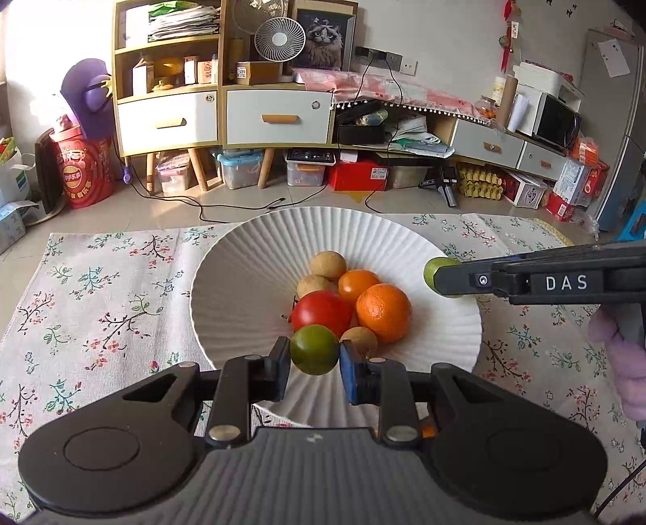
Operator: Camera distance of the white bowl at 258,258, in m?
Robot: Approximately 0.24 meters
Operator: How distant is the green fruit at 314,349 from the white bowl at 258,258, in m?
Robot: Approximately 0.12 meters
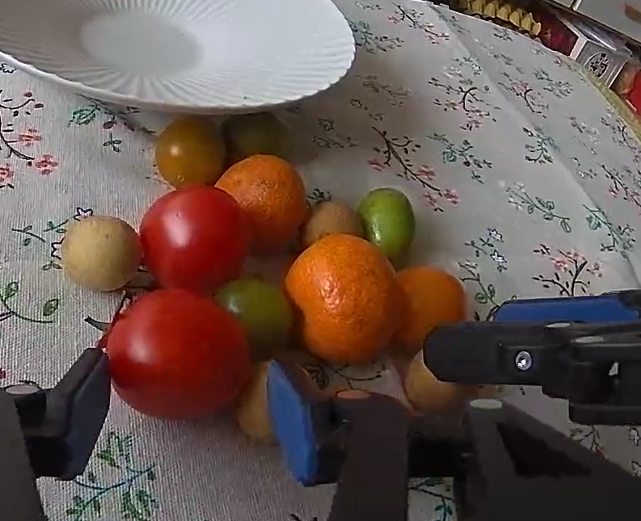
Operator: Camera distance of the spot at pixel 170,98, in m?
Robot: Approximately 0.24 meters
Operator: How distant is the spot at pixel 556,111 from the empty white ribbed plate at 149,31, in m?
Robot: Approximately 0.33 meters
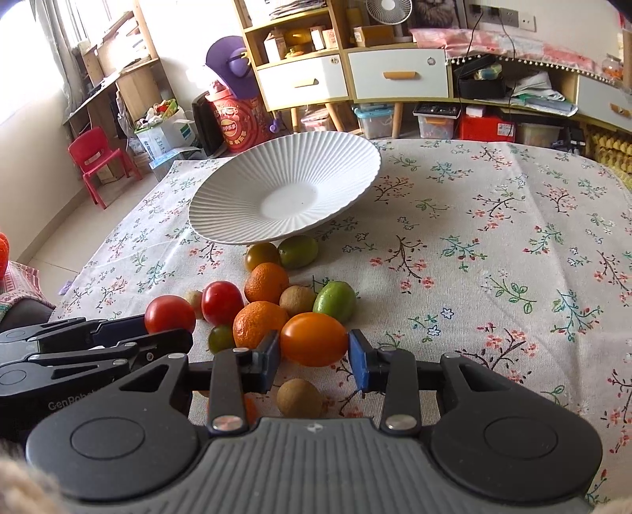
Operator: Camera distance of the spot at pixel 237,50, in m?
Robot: Approximately 1.02 meters
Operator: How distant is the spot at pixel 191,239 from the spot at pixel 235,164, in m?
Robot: Approximately 0.11 meters
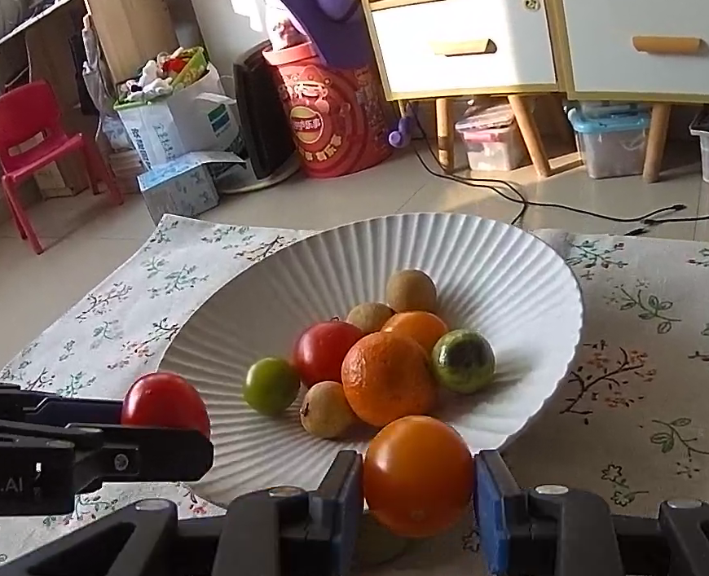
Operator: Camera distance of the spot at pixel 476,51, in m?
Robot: Approximately 1.08 meters
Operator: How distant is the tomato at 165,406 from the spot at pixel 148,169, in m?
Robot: Approximately 1.53 meters
